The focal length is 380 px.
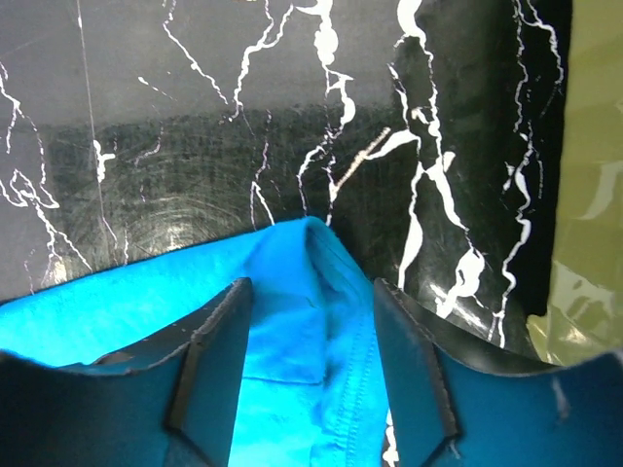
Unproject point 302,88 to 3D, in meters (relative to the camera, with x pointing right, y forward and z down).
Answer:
(-0.005, 0.150, -0.059)

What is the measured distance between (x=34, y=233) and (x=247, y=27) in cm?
12.2

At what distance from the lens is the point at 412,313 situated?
0.106m

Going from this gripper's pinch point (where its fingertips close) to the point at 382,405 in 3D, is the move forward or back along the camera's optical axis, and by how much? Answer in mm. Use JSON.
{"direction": "forward", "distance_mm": 21}

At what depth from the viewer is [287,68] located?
14.8cm

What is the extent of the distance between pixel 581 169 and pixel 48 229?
0.663 ft

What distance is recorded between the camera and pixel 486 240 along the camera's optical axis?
162 millimetres

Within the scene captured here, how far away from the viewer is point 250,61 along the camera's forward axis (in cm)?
14.8

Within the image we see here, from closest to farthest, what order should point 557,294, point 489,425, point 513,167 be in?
1. point 489,425
2. point 557,294
3. point 513,167

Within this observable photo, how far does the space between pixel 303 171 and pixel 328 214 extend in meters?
0.020

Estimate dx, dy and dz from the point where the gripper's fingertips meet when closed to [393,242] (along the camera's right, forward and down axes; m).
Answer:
(0.035, 0.012, -0.017)

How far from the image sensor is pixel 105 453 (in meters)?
0.054

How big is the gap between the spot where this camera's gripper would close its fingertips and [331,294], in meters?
0.016

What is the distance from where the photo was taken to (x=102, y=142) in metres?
0.153

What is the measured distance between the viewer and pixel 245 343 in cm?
13.9

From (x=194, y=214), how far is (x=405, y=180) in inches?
3.49

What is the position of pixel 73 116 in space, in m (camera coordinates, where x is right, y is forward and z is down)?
(-0.097, 0.151, -0.049)

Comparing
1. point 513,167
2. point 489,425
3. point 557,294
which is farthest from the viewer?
point 513,167

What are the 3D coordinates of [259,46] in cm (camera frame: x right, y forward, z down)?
(-2.2, 14.7, -7.4)

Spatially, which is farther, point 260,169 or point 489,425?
point 260,169

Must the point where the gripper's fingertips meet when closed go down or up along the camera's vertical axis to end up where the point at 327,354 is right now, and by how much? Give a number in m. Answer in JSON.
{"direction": "down", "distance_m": 0.031}

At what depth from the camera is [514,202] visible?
0.159 metres

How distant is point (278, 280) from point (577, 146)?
11.6 centimetres

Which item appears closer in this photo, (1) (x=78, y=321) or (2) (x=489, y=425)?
(2) (x=489, y=425)

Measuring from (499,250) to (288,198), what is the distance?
0.304ft

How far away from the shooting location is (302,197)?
158 mm
